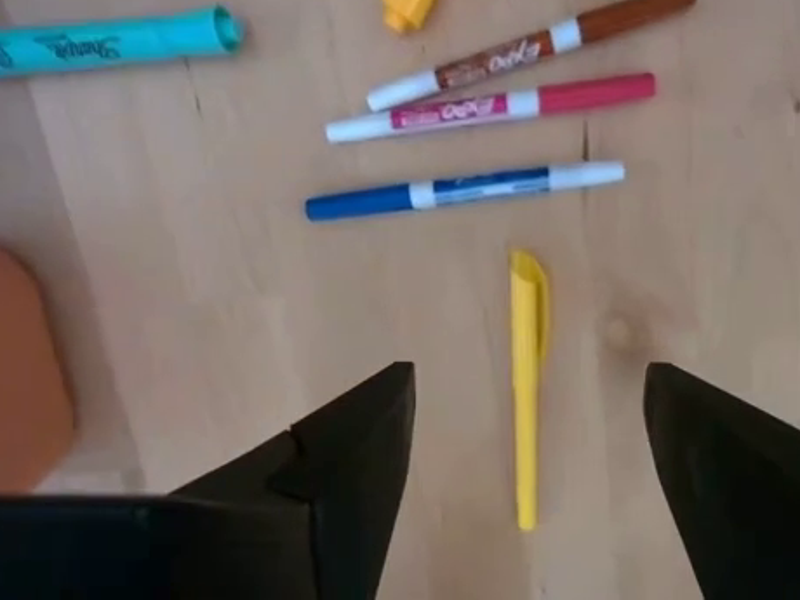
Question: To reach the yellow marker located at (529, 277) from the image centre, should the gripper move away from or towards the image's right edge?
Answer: Towards

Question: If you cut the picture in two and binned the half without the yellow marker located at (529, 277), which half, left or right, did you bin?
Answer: Left

